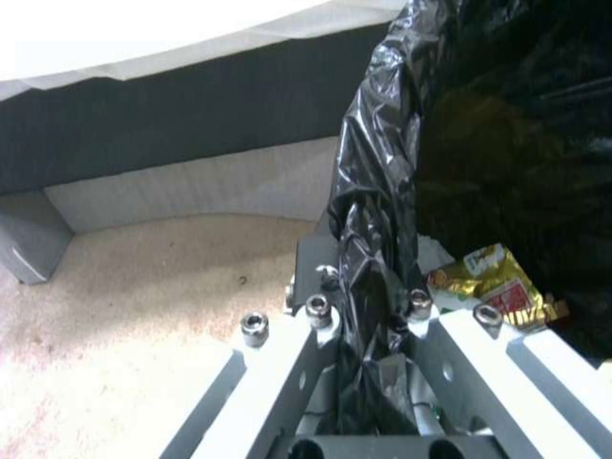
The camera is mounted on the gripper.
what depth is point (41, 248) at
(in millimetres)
675
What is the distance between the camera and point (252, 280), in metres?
0.612
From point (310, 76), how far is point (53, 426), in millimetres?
578
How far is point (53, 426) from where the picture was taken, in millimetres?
501
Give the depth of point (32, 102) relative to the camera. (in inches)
16.4
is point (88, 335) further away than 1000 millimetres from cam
no
